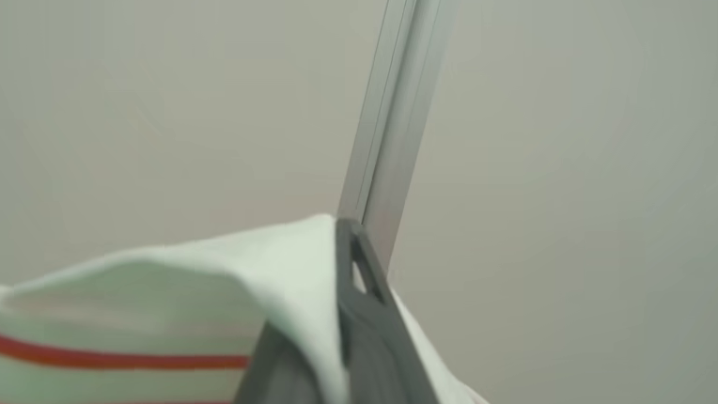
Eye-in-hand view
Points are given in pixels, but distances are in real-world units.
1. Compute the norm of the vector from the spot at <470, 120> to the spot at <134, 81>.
324 mm
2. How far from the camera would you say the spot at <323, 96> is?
421 mm
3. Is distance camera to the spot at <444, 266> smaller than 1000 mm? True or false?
true
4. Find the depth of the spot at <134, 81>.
357 mm
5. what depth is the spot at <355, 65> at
428 mm
